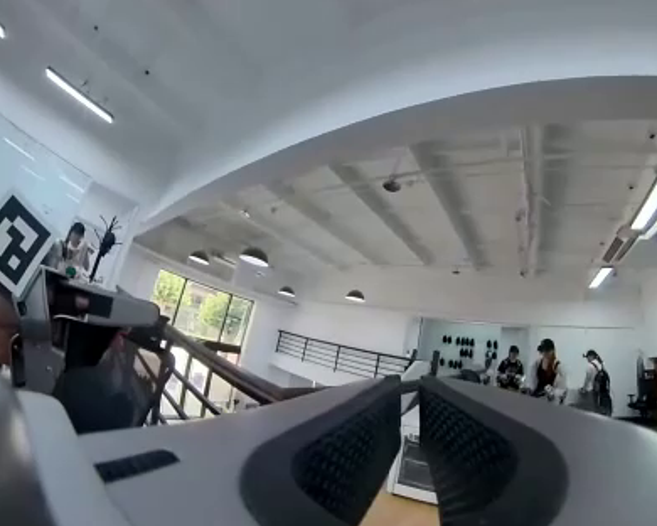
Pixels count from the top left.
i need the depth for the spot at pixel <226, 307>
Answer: 9.28 m
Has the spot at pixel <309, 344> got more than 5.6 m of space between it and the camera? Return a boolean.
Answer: true
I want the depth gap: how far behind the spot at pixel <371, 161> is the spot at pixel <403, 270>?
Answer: 3.75 m
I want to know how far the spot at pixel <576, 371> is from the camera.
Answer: 3.77 m
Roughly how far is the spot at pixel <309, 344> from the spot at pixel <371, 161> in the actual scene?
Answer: 6.83 m
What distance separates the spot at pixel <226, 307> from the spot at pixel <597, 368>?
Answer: 10.85 m
